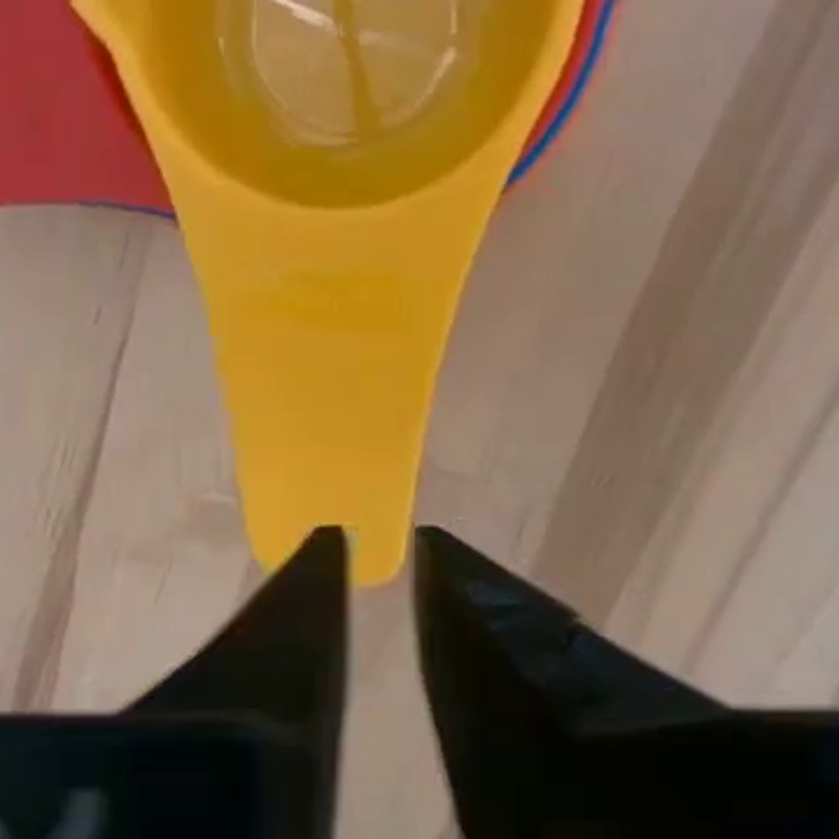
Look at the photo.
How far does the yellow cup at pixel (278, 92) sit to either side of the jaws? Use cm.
Left: 1.6 centimeters
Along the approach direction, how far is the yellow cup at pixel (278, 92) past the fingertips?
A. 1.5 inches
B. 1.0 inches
B. 1.0 inches
